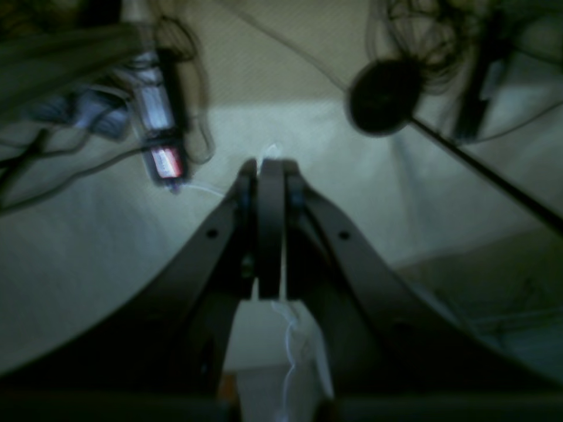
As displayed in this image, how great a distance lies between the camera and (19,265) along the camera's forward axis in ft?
1.254

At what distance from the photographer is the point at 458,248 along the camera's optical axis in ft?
1.570

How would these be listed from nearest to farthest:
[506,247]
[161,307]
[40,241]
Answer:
[161,307] < [40,241] < [506,247]

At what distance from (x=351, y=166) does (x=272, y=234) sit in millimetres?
322

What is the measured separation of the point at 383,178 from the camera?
40.6cm

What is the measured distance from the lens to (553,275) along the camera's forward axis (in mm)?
535

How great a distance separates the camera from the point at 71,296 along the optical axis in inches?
16.40

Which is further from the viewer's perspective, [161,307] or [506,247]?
[506,247]

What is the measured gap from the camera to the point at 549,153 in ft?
1.374

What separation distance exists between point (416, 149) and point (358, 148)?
0.239 ft

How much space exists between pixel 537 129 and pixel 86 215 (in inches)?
21.80

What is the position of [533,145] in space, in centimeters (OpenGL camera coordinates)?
(31.9, 8.4, -41.0)

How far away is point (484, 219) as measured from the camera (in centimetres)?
45.7

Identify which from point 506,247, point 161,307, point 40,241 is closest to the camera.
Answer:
point 161,307

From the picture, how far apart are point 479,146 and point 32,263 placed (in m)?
0.567

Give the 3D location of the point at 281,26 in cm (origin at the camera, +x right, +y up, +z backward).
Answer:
(0.0, 17.9, -31.0)

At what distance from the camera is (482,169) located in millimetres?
417

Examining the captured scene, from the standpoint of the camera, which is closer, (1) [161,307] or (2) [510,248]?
(1) [161,307]

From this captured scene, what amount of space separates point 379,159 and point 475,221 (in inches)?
7.27

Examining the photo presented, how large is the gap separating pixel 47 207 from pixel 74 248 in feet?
0.194

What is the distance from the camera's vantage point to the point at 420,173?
1.342ft

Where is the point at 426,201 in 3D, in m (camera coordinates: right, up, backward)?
(0.193, 0.013, -0.430)
